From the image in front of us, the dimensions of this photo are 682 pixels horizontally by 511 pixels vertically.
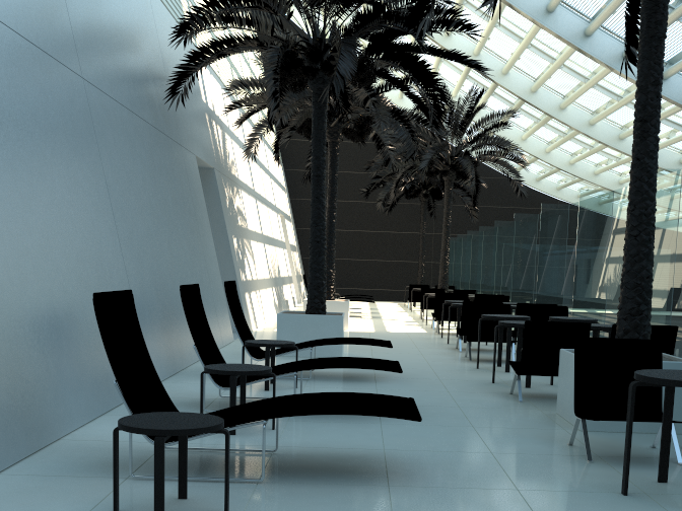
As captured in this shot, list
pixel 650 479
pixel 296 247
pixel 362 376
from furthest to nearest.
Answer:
pixel 296 247 → pixel 362 376 → pixel 650 479

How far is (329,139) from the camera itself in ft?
64.9

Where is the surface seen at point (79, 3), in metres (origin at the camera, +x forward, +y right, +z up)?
(10.23, -2.81, 2.68)

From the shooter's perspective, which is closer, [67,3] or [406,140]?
[67,3]

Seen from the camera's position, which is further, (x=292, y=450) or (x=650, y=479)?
(x=292, y=450)

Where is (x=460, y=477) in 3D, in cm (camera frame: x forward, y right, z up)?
(573, 79, -147)

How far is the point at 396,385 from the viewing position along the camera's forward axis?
10.3m

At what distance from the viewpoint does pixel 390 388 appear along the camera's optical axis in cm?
1006

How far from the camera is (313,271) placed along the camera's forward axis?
13905mm

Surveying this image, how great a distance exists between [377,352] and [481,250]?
35.3ft

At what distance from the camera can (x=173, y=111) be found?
576 inches

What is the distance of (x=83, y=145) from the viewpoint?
911 centimetres

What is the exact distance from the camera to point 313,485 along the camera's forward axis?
5409 mm

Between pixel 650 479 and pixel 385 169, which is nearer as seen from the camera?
pixel 650 479

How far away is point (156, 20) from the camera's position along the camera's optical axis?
14910 mm

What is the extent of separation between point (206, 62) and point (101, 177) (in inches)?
178

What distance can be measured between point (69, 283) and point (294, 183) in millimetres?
31178

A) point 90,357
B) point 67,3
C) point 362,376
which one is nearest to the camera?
point 90,357

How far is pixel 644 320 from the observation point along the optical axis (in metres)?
8.06

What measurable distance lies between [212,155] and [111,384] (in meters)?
10.3

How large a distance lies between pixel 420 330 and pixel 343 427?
1316 centimetres

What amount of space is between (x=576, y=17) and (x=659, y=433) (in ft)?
48.3

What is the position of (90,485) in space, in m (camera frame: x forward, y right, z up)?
(5.28, -1.51, -1.38)
